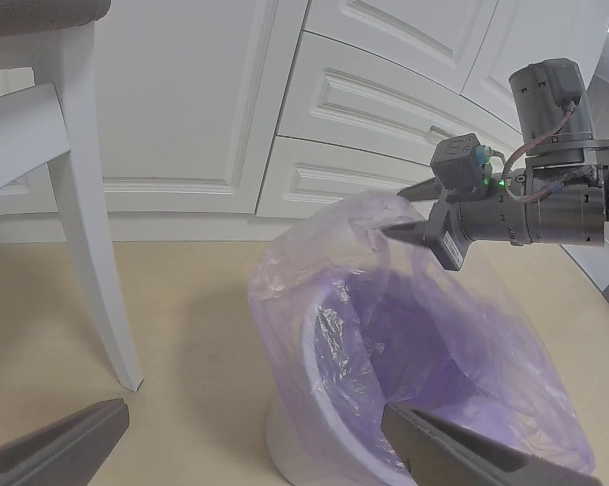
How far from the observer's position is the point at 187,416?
31.6 cm

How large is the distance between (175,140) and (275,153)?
0.18 metres

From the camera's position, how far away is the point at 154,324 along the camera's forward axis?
40.7 cm

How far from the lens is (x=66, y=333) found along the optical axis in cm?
32.9

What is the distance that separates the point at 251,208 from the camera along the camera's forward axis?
583 mm

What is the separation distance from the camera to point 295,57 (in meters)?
0.41

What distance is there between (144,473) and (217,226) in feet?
1.56

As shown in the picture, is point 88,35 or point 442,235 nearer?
point 88,35

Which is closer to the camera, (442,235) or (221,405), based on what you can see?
(442,235)

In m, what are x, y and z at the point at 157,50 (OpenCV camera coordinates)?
(-0.199, -0.287, 0.329)

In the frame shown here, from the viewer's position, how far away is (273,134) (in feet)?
1.61

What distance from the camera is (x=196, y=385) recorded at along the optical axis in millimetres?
357

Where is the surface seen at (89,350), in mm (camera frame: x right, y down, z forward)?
(-321, 162, 327)

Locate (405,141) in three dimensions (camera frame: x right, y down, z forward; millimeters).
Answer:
(226, -223, 602)

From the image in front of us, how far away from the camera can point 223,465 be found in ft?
0.93

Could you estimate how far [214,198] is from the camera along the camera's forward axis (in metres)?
0.53

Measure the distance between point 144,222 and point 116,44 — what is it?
1.093 feet

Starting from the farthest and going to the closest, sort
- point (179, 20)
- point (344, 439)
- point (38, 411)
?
point (179, 20)
point (38, 411)
point (344, 439)

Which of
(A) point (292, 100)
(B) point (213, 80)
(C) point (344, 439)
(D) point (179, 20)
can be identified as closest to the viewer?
(C) point (344, 439)

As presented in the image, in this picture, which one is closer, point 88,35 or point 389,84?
point 88,35

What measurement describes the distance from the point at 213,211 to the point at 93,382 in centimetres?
38.2

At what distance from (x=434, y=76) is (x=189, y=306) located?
66.1 centimetres

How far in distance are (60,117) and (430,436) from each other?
8.02 inches
